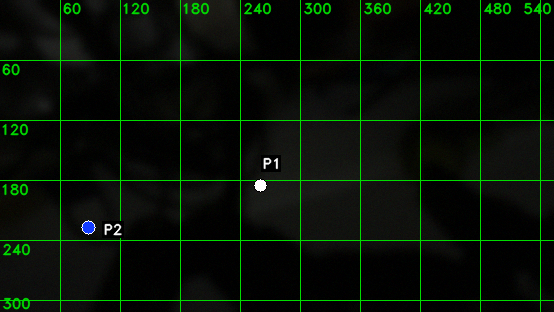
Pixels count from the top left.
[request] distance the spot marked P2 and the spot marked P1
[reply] It's about 20.6cm.
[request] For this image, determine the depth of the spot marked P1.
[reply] Looks like 33.5cm.
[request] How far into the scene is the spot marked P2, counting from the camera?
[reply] Maybe 36.4cm.
